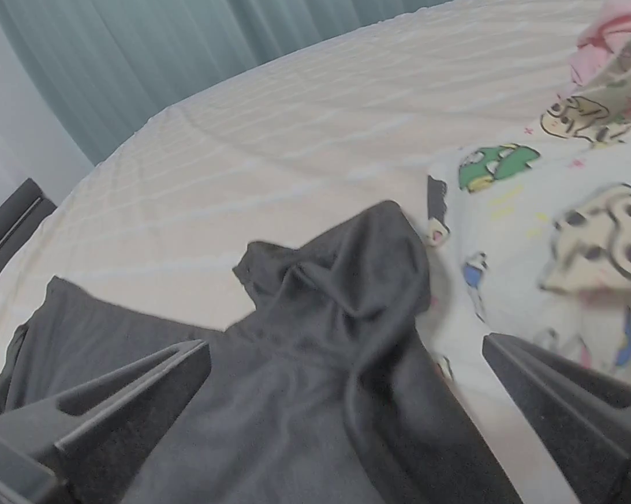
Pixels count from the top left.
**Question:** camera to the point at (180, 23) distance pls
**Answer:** Roughly 110.3 cm

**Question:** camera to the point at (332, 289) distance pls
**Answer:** Roughly 16.0 cm

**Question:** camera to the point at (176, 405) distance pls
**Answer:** Roughly 7.8 cm

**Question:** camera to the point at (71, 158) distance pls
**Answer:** Roughly 184.6 cm

